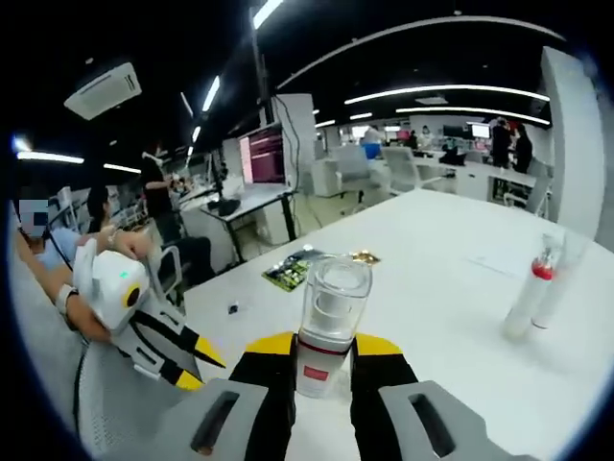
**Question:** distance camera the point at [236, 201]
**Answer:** 58.6 centimeters

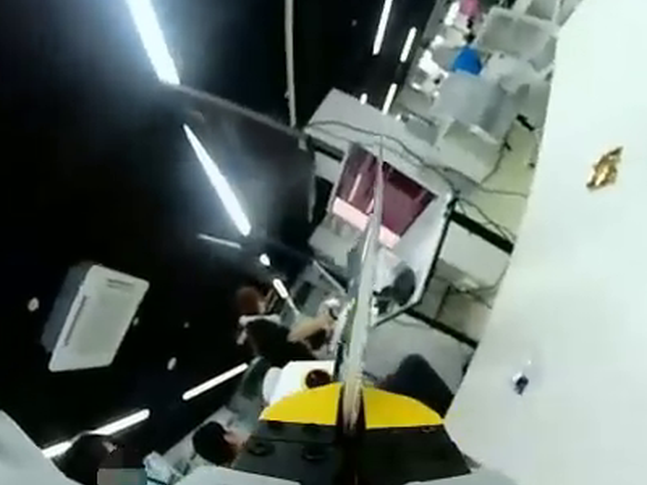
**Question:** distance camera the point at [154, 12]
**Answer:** 134.4 centimeters

